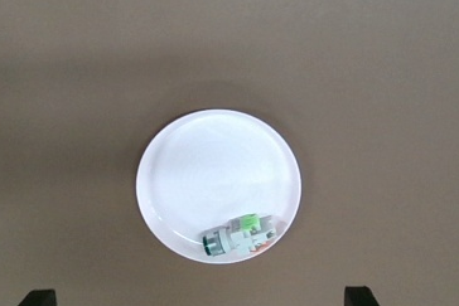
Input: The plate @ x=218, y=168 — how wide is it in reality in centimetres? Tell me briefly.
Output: Maybe 18.5 centimetres.
